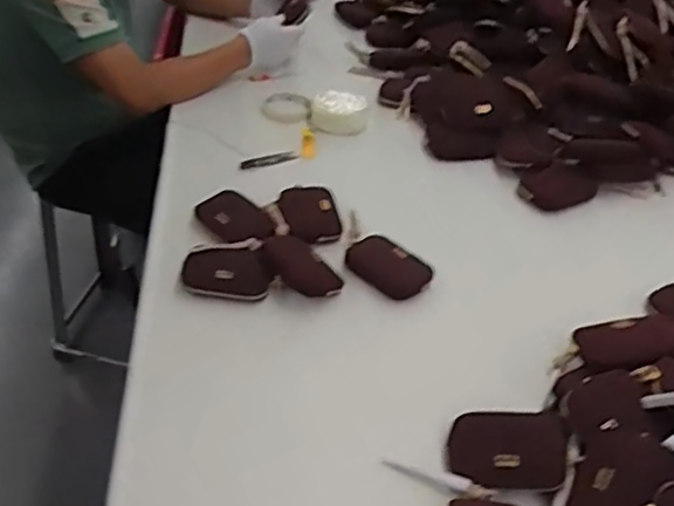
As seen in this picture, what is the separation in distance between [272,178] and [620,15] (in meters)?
0.74

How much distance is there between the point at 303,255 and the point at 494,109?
498 millimetres

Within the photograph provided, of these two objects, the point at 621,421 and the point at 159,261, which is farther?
the point at 159,261

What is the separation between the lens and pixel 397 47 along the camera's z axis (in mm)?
1537

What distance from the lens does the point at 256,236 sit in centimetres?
95.2

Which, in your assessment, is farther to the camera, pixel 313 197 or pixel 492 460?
pixel 313 197

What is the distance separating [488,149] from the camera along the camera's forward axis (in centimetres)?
120.9

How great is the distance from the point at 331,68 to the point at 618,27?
0.52 meters

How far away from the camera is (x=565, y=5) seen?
4.718ft

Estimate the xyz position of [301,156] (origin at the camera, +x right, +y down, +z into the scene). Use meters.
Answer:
(-0.065, -0.161, 1.205)

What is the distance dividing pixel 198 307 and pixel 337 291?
18.5 cm

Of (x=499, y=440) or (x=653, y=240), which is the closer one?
(x=499, y=440)

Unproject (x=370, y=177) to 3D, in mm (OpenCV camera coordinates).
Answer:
(51, -120, 1161)

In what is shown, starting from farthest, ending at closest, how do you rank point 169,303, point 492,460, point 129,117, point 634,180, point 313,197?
1. point 129,117
2. point 634,180
3. point 313,197
4. point 169,303
5. point 492,460

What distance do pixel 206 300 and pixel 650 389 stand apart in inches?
20.53

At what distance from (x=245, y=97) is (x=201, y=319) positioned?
620 millimetres

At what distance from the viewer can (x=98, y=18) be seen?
3.932 feet

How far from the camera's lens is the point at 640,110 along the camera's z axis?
1.28m

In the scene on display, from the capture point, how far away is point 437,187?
1143mm

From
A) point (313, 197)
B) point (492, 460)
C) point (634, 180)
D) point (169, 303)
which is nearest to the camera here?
point (492, 460)

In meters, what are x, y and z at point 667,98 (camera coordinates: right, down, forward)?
(0.566, -0.257, 1.286)

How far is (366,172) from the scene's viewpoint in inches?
46.23

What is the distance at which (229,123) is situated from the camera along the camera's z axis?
1277 mm
